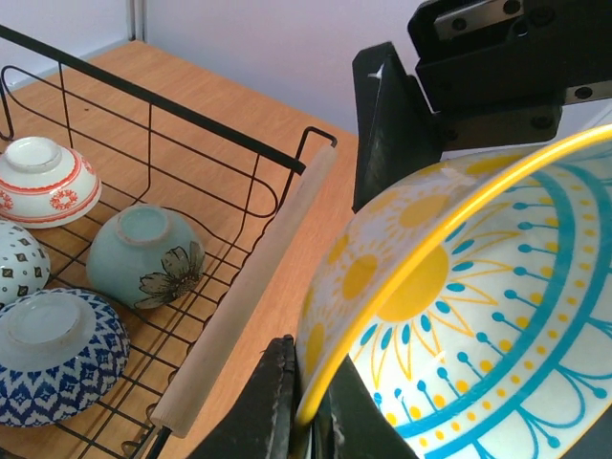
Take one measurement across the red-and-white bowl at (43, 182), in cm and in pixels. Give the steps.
True span ≈ 9.6 cm
Edges: (51, 140), (51, 227)
Span in pixels = 227 − 140 = 87 px
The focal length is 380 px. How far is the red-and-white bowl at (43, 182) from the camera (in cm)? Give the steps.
Distance = focal length × true span ÷ span in pixels = 380 × 9.6 ÷ 87 = 41.9 cm
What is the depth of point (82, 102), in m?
0.598
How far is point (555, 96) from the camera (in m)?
0.154
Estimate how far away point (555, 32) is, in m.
0.138
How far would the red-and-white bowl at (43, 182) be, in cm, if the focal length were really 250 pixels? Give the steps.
Distance = focal length × true span ÷ span in pixels = 250 × 9.6 ÷ 87 = 27.6 cm
